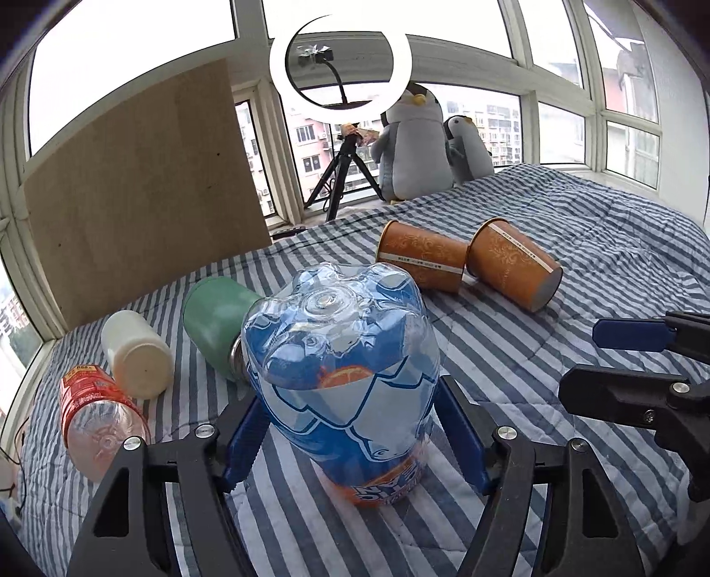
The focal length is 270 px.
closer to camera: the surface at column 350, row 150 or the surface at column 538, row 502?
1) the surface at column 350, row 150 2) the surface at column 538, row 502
2
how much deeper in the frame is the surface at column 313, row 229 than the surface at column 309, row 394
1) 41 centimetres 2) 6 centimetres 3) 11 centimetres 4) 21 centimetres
1
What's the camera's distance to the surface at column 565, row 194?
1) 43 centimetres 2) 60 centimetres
1
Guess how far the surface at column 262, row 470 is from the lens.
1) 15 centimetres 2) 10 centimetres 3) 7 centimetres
1
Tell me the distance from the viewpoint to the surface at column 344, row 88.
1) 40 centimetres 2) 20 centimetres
1
